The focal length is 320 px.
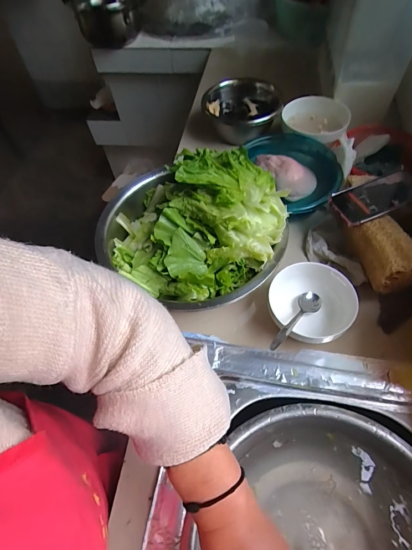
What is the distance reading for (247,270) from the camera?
0.510 metres

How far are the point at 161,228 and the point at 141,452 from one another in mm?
332

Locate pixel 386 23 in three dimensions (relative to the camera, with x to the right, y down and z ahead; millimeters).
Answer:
(382, -532, 680)

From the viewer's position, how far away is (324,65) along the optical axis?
0.927 metres

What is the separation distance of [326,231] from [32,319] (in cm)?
55.9

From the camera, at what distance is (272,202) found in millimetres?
502

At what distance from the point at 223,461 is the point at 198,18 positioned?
137.2 centimetres

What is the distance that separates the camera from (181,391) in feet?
0.886

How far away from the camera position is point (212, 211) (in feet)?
1.627

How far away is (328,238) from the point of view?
2.042 ft

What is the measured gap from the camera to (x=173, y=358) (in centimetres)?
27.7

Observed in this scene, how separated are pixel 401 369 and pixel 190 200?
16.41 inches

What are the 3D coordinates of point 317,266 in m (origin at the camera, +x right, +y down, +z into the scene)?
(0.184, -0.014, 0.532)

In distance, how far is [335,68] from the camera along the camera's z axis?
0.820 metres

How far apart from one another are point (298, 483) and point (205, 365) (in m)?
0.301

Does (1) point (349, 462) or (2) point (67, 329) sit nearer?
(2) point (67, 329)

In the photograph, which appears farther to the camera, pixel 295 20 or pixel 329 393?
pixel 295 20

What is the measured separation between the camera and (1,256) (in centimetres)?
19.7

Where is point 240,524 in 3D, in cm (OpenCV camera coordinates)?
(3.0, 21.6, 27.9)

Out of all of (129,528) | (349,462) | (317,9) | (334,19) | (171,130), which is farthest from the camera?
(171,130)

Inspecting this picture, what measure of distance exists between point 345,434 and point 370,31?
32.13 inches

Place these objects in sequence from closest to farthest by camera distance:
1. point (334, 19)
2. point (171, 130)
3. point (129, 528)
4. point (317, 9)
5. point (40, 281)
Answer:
point (40, 281) < point (129, 528) < point (334, 19) < point (317, 9) < point (171, 130)
